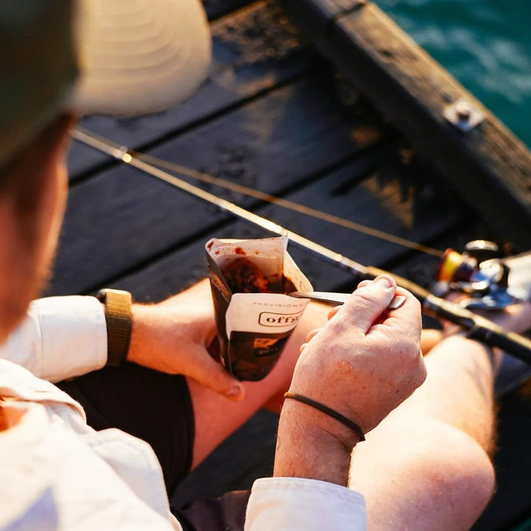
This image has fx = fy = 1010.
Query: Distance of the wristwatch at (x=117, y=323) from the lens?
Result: 106.2 centimeters.
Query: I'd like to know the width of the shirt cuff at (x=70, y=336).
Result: 6.7 centimeters.
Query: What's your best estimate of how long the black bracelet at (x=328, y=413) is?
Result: 8.1 centimeters.
